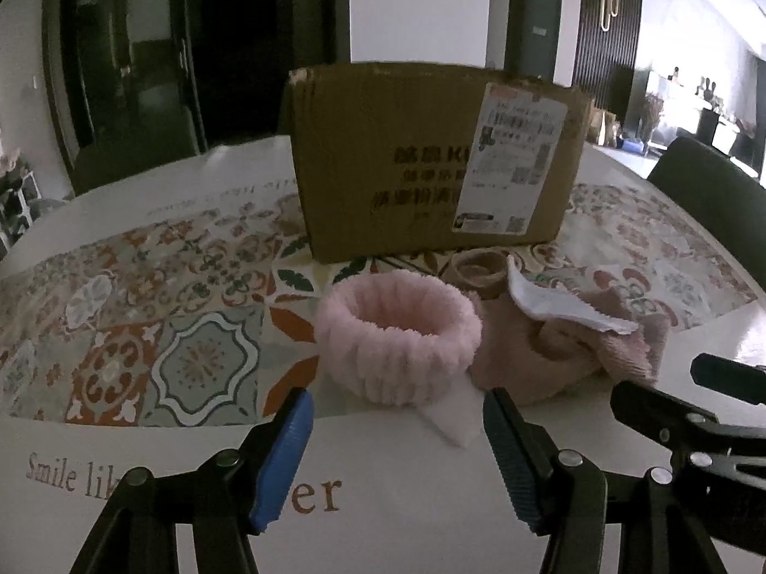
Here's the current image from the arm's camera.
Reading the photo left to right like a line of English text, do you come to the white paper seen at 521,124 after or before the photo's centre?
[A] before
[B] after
B

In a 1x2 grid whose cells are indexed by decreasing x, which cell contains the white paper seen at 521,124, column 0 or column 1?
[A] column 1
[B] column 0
B

